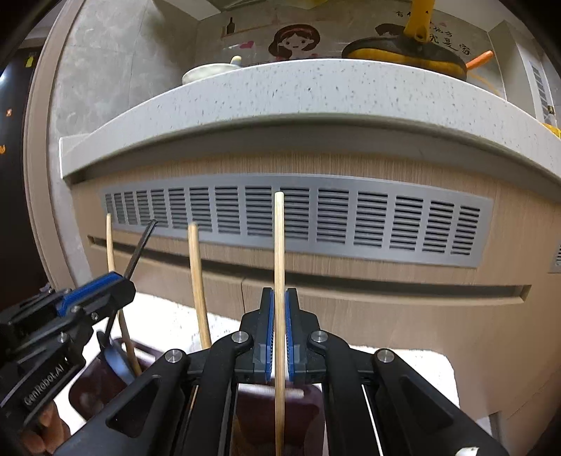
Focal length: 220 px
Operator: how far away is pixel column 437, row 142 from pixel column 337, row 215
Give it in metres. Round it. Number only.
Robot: 0.13
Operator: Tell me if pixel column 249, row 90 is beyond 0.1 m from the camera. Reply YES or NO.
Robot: YES
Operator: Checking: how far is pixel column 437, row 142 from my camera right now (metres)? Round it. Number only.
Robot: 0.15
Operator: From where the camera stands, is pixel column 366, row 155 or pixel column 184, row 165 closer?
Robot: pixel column 366, row 155
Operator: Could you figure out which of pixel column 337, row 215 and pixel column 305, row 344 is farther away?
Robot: pixel column 337, row 215
